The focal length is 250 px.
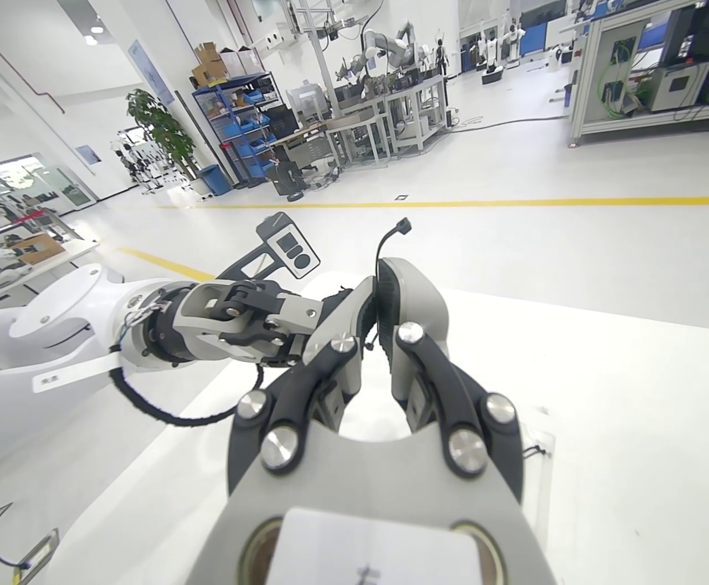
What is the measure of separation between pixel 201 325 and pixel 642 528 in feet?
1.31

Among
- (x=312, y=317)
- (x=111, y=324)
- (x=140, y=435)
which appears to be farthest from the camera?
(x=140, y=435)

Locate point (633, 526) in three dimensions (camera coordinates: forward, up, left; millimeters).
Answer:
(215, -224, -229)

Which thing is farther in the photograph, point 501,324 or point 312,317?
point 501,324

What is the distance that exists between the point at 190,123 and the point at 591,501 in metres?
5.94

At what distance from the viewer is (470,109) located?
4522 millimetres

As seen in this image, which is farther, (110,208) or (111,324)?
(110,208)

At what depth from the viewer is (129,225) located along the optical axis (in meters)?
4.37

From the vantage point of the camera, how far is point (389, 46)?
9.624ft

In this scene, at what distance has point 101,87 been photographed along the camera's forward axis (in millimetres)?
4346

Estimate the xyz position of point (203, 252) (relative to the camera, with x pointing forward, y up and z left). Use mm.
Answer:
(2851, 238, 1998)

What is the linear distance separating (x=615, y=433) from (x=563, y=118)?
13.473ft

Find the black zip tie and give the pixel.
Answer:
(379, 256)

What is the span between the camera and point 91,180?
479.0 cm

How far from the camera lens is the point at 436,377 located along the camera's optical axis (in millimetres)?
72

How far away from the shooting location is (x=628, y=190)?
1686mm

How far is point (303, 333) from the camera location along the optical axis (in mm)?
162

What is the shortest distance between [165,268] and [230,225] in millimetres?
958
